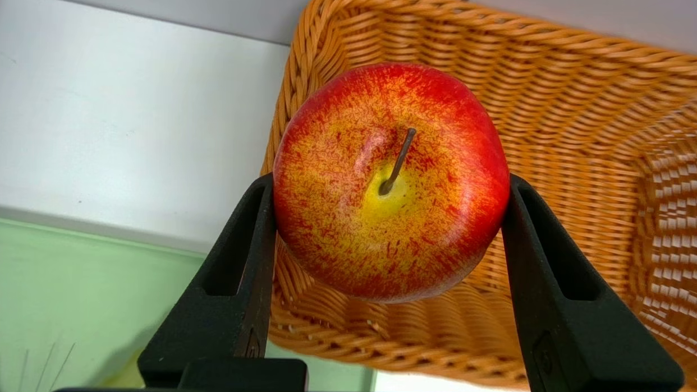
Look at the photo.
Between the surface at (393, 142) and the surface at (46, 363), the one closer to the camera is the surface at (393, 142).
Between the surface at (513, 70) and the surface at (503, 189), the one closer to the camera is the surface at (503, 189).
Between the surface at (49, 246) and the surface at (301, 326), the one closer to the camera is the surface at (301, 326).
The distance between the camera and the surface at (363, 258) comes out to 10.0 centimetres.
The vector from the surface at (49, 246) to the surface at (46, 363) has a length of 7.7 centimetres.
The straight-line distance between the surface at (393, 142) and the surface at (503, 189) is 3.5 centimetres.
